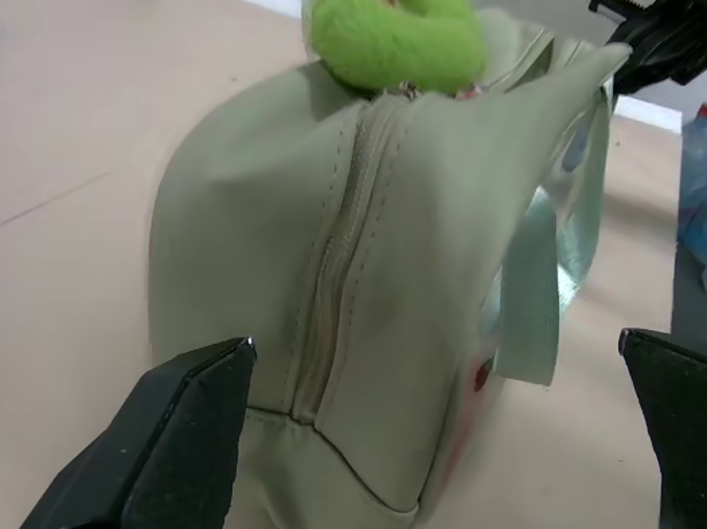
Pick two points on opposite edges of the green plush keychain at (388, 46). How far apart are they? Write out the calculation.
Real size ≈ 4.6 cm
Opposite edges: (311, 46), (484, 46)
Size in pixels = 484 − 311 = 173 px
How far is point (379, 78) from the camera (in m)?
0.127
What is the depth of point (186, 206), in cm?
11.7
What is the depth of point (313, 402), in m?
0.127
